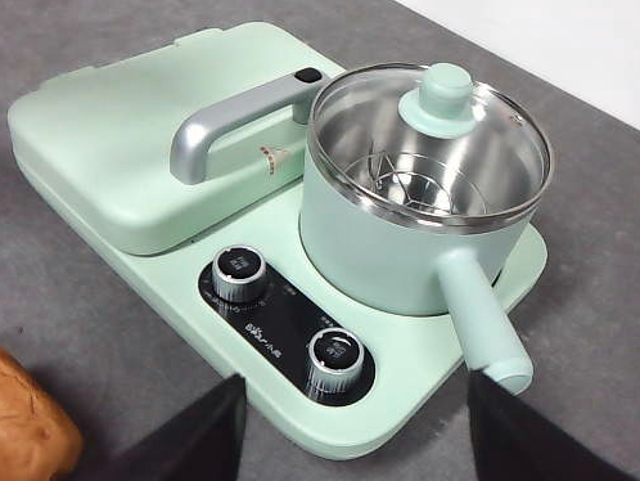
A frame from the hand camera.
| the potato horizontal side vs hand | left |
| gripper approach offset of the potato | 0.148 meters |
| the potato offset above or below gripper aim (wrist camera) | down 0.117 meters |
